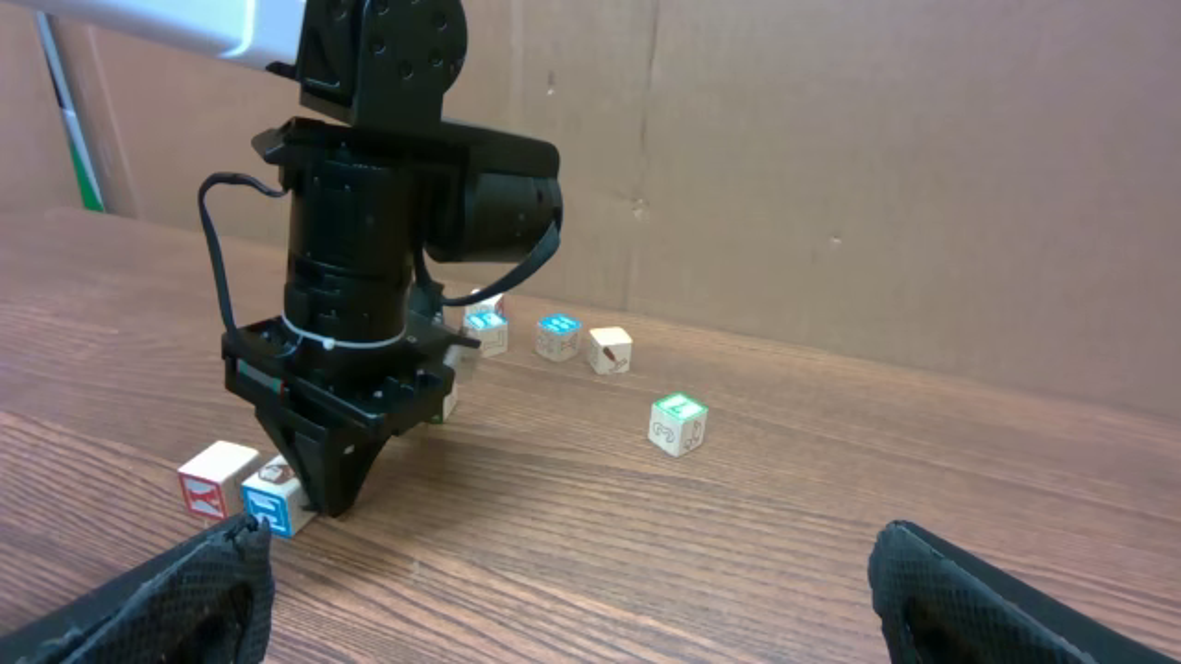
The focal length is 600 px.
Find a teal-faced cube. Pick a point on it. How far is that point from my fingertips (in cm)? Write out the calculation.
Where the fingertips would meet: pixel (583, 549), depth ≈ 9.5 cm
Teal-faced cube: pixel (560, 329), depth ≈ 53.3 cm
Ahead = object depth − fingertip depth = 53.3 − 9.5 = 43.8 cm
Right of the fingertips ≈ -2.2 cm
Down from the fingertips ≈ -3.5 cm
Straight-line distance = √(ahead² + right² + down²) = √(43.8² + (-2.2)² + (-3.5)²) = 44.0 cm
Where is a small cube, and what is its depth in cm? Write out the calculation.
Pixel: (678, 414)
Edge pixels: (652, 412), (702, 437)
Size in the image = √((702 − 652)² + (437 − 412)²) = 56 px
True size ≈ 4.0 cm
Depth = focal length × true size ÷ size in the image = 600 × 4.0 ÷ 56 = 42.9 cm
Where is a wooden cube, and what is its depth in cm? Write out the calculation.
Pixel: (214, 471)
Edge pixels: (183, 466), (238, 487)
Size in the image = √((238 − 183)² + (487 − 466)²) = 59 px
True size ≈ 3.3 cm
Depth = focal length × true size ÷ size in the image = 600 × 3.3 ÷ 59 = 33.6 cm
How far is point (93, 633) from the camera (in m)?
0.062
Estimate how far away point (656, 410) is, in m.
0.429
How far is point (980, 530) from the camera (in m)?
0.377
